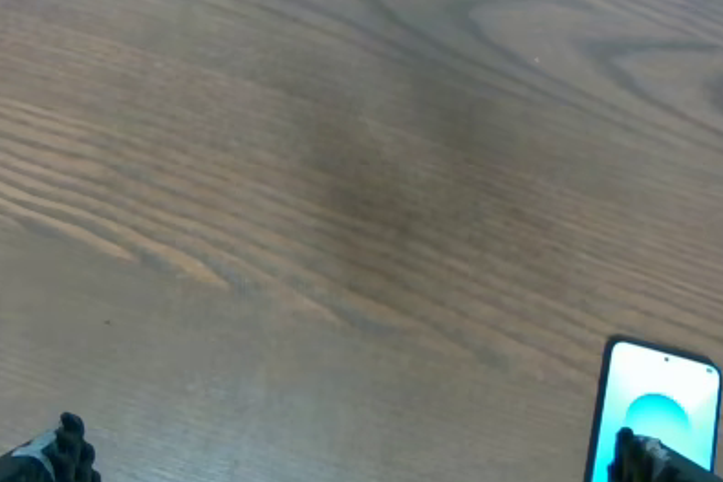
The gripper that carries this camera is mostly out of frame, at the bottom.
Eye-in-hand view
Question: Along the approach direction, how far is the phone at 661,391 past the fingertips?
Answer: 22.8 cm or so.

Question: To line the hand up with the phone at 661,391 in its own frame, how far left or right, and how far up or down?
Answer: Aligning the claw with the phone at 661,391 in the tool frame takes 19.2 cm right and 16.5 cm down.

